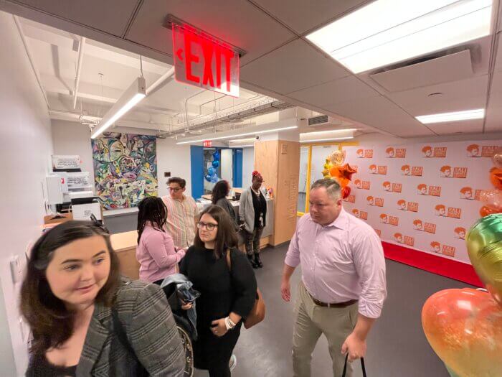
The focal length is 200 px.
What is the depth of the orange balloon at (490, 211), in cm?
289.6
